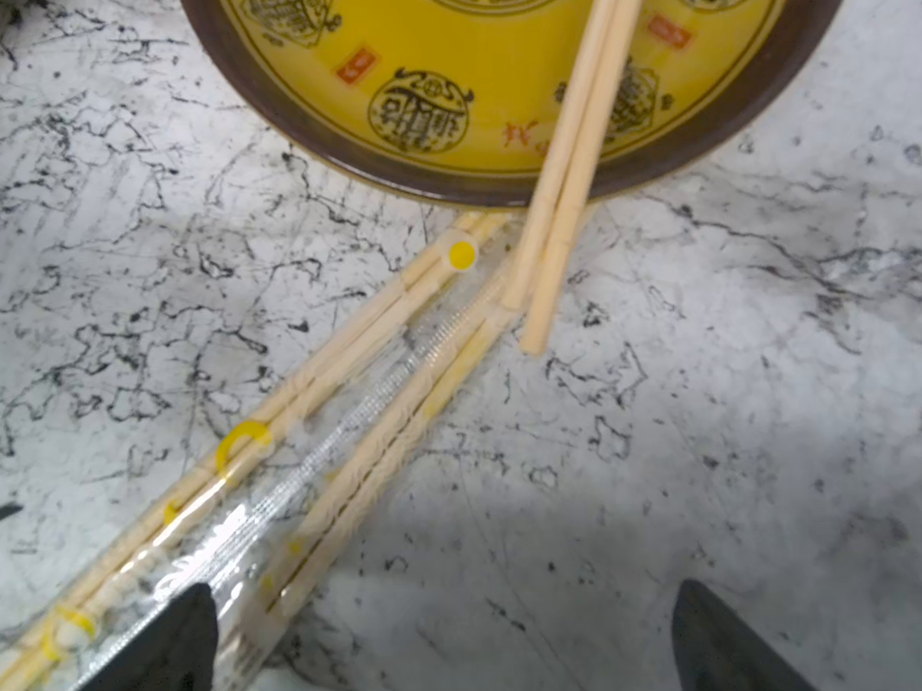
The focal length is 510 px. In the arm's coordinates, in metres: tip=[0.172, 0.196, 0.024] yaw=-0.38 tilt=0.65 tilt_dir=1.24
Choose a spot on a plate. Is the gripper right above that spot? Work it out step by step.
Plate: at (385, 7)
Where the gripper would land: (452, 594)
Error right in the picture ~ -0.018 m
Error up in the picture ~ 0.129 m
Picture right, in the arm's axes = (cos(yaw), sin(yaw)) = (cos(-0.38), sin(-0.38)) = (0.929, -0.371)
Picture up, in the arm's axes = (-sin(yaw), cos(yaw)) = (0.371, 0.929)
Move = error right * picture right + error up * picture up = -0.018 * (0.929, -0.371) + 0.129 * (0.371, 0.929) = (0.031, 0.127) m
Target = tip + move = (0.172, 0.196) + (0.031, 0.127) = (0.203, 0.323) m
Distance to move = sqrt(0.031**2 + 0.127**2) = 0.131 m
Lined up (within 0.02 m)? 0.131 >= 0.02, so no
